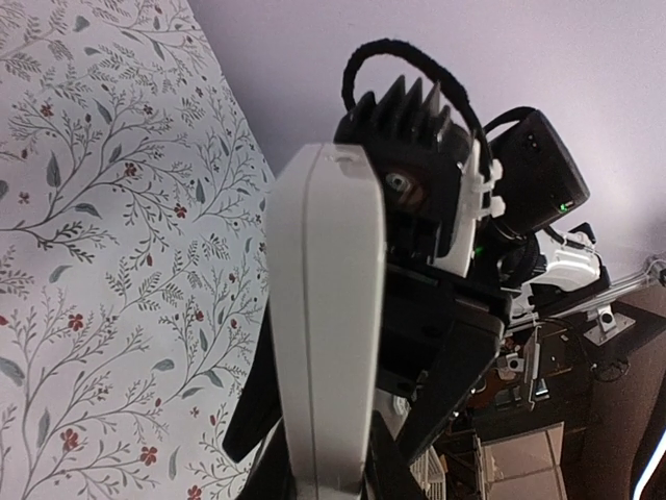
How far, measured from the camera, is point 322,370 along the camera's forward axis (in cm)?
5.1

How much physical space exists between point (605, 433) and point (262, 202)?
494.3cm

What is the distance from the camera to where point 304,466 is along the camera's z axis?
0.203 feet

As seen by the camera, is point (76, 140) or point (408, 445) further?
point (76, 140)

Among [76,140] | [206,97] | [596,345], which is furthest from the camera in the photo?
[596,345]

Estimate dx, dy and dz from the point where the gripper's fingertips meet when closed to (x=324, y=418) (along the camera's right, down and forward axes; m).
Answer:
(-0.001, -0.024, -0.038)

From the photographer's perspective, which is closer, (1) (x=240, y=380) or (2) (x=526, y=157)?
(2) (x=526, y=157)

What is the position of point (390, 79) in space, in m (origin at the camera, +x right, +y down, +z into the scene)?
(0.103, -0.280, 0.555)

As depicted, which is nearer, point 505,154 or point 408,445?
point 408,445

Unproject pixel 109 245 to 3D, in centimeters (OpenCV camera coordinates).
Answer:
(-19.1, 0.1, 26.8)

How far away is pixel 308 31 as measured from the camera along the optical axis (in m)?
0.539

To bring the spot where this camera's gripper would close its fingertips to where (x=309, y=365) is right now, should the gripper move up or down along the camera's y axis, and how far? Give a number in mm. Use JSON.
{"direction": "up", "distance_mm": 35}

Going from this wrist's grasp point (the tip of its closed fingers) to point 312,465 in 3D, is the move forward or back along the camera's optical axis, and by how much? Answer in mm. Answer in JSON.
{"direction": "back", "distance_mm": 31}

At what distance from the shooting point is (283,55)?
1.848 ft

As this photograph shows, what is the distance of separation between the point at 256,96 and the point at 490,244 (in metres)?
0.528

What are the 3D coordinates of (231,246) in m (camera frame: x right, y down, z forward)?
(-0.125, 0.002, 0.441)

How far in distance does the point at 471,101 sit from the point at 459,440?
3414 mm

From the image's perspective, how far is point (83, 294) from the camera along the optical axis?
9.08 inches

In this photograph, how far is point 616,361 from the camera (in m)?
0.530

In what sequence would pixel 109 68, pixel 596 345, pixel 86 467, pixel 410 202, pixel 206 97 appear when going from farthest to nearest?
pixel 596 345
pixel 206 97
pixel 109 68
pixel 86 467
pixel 410 202

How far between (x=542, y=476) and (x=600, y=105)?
3.672m

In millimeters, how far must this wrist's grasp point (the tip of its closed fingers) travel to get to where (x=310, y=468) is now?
32

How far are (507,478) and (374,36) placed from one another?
3.782m

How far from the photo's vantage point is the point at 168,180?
1.183ft

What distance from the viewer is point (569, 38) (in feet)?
1.487

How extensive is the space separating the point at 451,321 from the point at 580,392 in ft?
17.011

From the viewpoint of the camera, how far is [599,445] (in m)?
3.100
